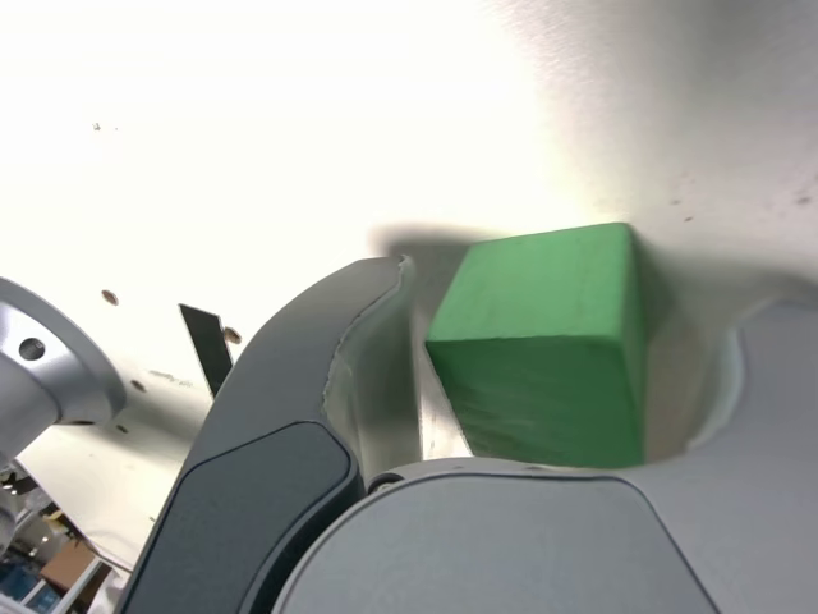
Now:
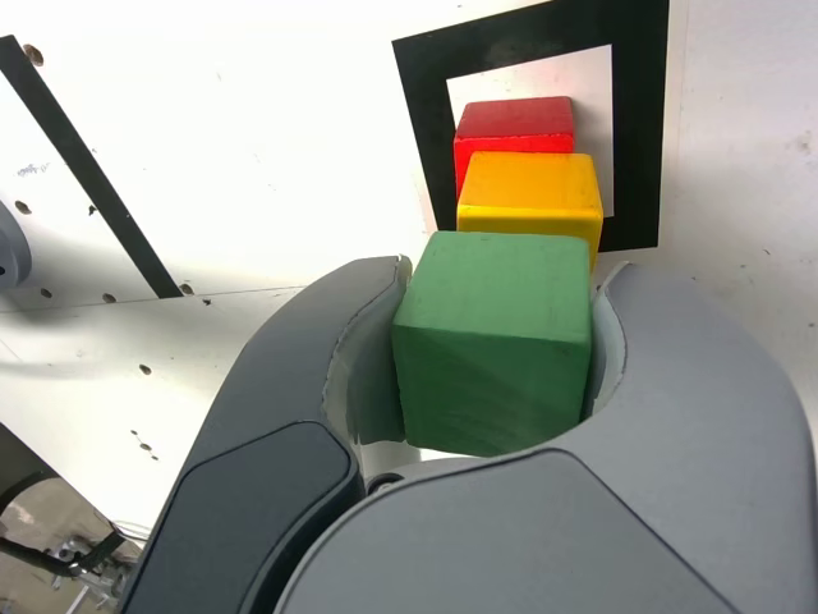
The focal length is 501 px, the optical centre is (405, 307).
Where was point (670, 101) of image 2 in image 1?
out of view
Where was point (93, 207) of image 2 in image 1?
hidden
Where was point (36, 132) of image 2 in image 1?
[192, 365]
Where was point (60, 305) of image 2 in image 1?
[132, 440]
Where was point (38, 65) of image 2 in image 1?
[231, 342]
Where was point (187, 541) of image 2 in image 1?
on the gripper
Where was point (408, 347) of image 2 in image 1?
moved
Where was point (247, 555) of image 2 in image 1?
on the gripper
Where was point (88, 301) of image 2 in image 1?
[166, 454]
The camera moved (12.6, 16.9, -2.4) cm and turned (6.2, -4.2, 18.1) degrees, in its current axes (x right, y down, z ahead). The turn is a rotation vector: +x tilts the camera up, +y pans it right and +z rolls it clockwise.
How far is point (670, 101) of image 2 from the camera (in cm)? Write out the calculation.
Match in image 1: out of view, so can't triangulate
Estimated depth ≈ 18.6 cm
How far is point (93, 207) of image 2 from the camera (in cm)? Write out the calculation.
Match in image 1: hidden, so can't triangulate
Estimated depth ≈ 28.0 cm
